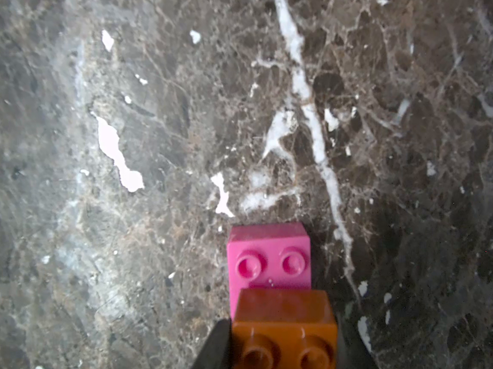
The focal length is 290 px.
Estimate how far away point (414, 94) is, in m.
0.127
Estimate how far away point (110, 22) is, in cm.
11.2
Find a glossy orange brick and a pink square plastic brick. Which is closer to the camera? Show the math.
Glossy orange brick: at (284, 324), depth ≈ 8.5 cm
Pink square plastic brick: at (270, 251), depth ≈ 10.8 cm
Comparison: 8.5 < 10.8
Closer: glossy orange brick
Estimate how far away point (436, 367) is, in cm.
14.5
